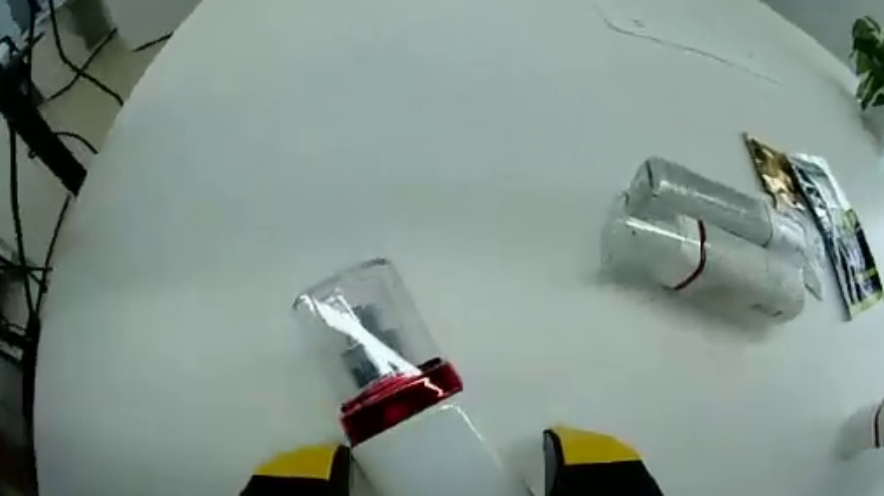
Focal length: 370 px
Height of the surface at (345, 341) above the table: 3.8 centimetres
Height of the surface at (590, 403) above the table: 0.0 centimetres
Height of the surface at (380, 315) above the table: 3.7 centimetres
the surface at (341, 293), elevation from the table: 3.7 centimetres
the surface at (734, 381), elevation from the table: 0.0 centimetres
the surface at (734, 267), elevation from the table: 2.8 centimetres
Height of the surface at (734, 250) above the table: 2.9 centimetres
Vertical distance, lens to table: 14.5 centimetres
